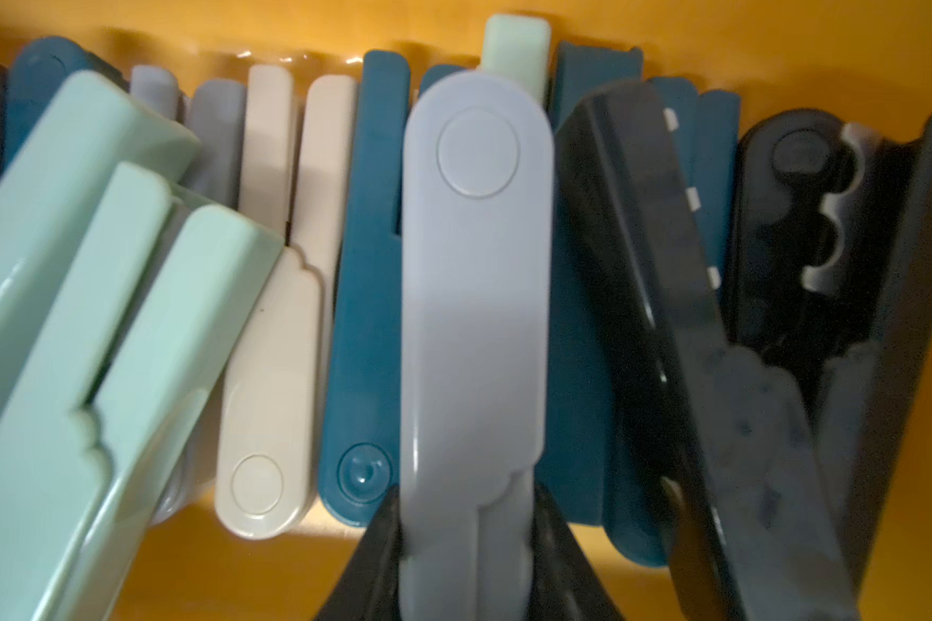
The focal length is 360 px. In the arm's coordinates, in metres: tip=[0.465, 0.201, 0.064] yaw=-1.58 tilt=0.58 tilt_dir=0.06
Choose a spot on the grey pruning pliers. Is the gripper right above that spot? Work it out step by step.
Grey pruning pliers: at (476, 314)
Spot straight below the gripper: (470, 503)
Offset right in the picture ≈ 0.002 m
Offset up in the picture ≈ 0.045 m
Picture right, in the arm's axes = (cos(yaw), sin(yaw)) = (cos(-1.58), sin(-1.58)) = (-0.009, -1.000)
Picture up, in the arm's axes = (-sin(yaw), cos(yaw)) = (1.000, -0.009)
Move = offset right · picture right + offset up · picture up = 0.002 · (-0.009, -1.000) + 0.045 · (1.000, -0.009) = (0.045, -0.002) m
Goal = tip + move = (0.465, 0.201) + (0.045, -0.002) = (0.510, 0.199) m
Length of the move = √(0.045² + (-0.002)²) = 0.045 m
Lined up (within 0.02 m)? 0.045 ≥ 0.02, so no
